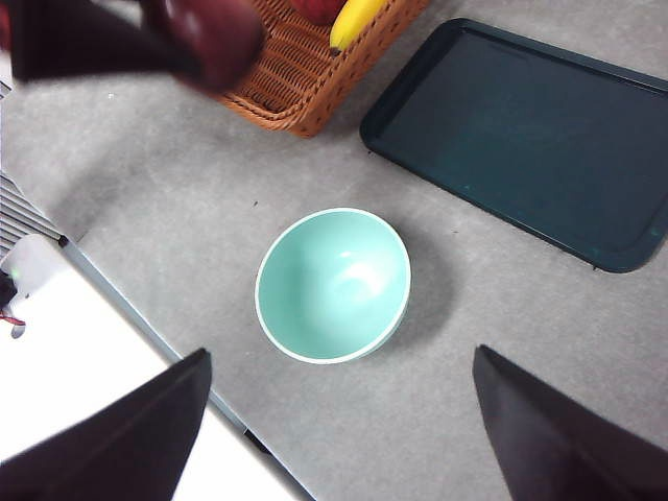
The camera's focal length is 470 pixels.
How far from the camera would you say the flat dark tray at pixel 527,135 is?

That's 39.5 centimetres.

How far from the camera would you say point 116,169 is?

That's 54.8 centimetres.

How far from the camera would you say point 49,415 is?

That's 43.8 centimetres.

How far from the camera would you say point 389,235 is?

That's 35.1 centimetres.

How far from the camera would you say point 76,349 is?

That's 46.0 centimetres.

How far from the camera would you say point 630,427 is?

That's 29.6 centimetres.

